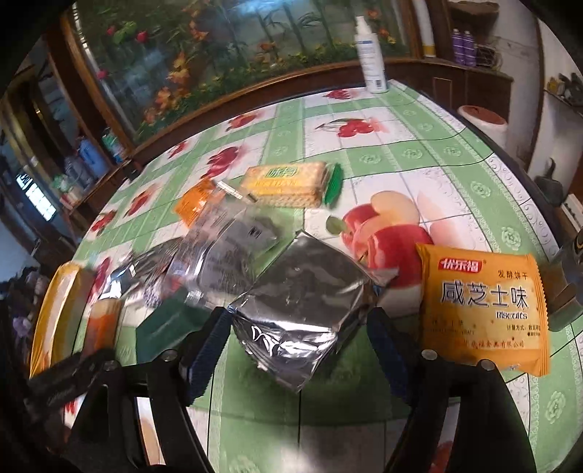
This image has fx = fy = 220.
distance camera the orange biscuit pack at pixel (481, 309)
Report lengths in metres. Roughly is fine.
0.08

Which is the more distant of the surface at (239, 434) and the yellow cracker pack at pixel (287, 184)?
yellow cracker pack at pixel (287, 184)

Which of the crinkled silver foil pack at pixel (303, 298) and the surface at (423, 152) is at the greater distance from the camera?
surface at (423, 152)

